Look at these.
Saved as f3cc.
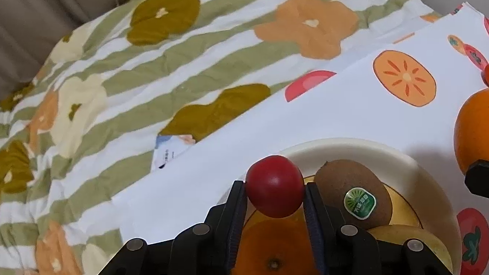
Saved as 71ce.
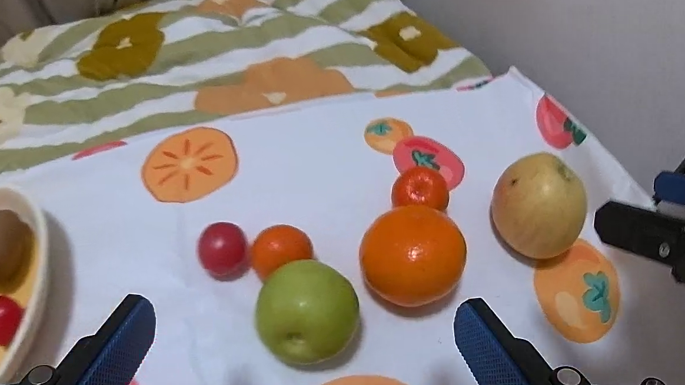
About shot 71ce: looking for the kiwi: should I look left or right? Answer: Left
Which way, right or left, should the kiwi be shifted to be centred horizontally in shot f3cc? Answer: Left
